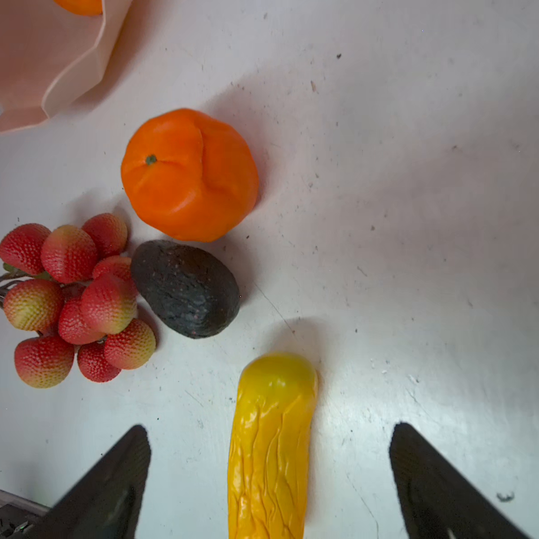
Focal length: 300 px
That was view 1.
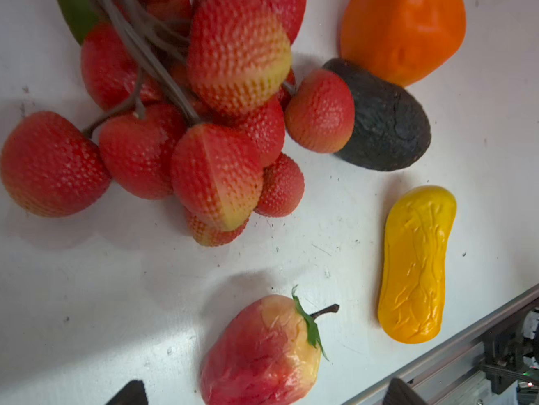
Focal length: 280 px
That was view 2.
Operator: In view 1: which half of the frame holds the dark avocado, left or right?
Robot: Left.
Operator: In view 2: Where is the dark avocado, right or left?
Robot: Right.
